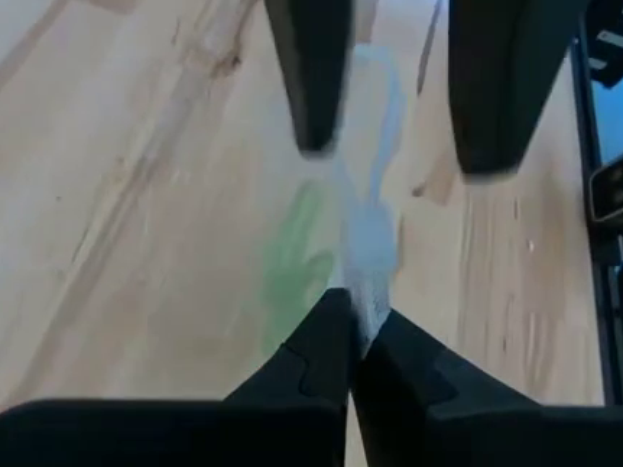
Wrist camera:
Is pixel (20, 103) less than 12 cm away from where the picture was taken? Write 1 for yes and 0 for no. 0
Is pixel (109, 315) less than 40 cm away from where the picture was taken? Write 1 for yes and 0 for no. 1
Is pixel (5, 360) less than 15 cm away from where the picture was taken? Write 1 for yes and 0 for no. 0
